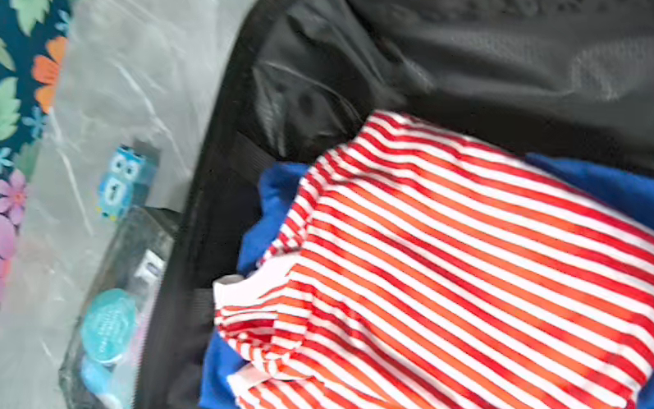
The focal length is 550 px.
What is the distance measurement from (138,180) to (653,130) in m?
0.43

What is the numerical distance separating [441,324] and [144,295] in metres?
0.29

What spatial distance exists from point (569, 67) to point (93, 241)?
474 mm

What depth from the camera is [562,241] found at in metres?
0.27

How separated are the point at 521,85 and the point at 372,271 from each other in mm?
152

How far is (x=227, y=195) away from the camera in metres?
0.37

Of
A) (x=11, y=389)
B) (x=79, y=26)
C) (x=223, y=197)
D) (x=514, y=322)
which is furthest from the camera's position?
(x=79, y=26)

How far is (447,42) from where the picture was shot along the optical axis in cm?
36.5

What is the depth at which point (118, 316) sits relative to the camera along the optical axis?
0.48 meters

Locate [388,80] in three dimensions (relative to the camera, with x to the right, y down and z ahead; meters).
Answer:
(0.046, -0.082, 0.403)

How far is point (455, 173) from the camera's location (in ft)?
1.05

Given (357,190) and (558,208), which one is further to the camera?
(357,190)

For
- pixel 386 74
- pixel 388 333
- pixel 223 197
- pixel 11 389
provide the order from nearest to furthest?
pixel 388 333, pixel 223 197, pixel 386 74, pixel 11 389

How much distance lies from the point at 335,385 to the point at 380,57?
21.6 cm

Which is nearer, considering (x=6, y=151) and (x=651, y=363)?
(x=651, y=363)

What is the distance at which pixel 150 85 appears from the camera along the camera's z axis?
23.51 inches

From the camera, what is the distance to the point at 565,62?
0.34m

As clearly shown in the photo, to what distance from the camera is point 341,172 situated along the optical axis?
0.35 meters

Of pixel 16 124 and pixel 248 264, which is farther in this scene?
pixel 16 124

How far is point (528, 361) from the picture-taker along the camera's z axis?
25.9 centimetres

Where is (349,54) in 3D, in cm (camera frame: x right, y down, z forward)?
(1.7, -9.7, 39.6)

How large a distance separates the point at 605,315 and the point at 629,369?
0.080 ft

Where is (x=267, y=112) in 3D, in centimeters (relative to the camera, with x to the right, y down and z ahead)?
(-3.9, -5.8, 38.5)
